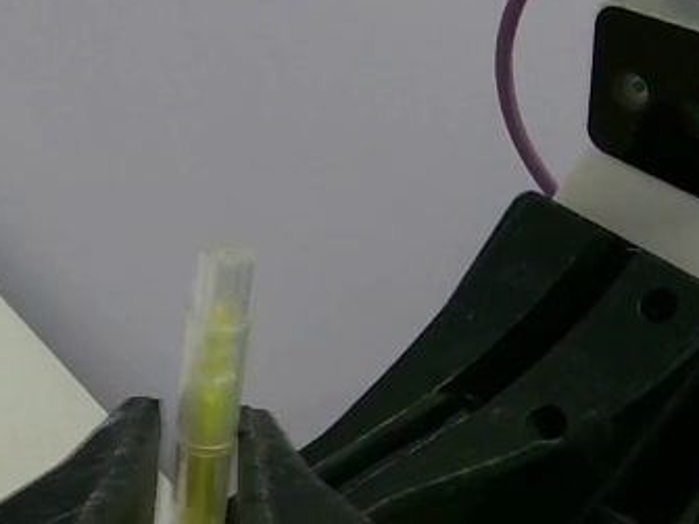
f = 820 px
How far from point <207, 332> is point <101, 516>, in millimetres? Looks like 38 millimetres.
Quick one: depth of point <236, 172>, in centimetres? It's roughly 74.1 centimetres from the lens.
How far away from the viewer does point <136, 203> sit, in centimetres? Maybe 75.6 centimetres.
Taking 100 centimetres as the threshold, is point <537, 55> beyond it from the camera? nope
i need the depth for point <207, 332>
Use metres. Approximately 0.120 metres.
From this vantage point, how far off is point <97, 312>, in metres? Close to 0.776 metres.
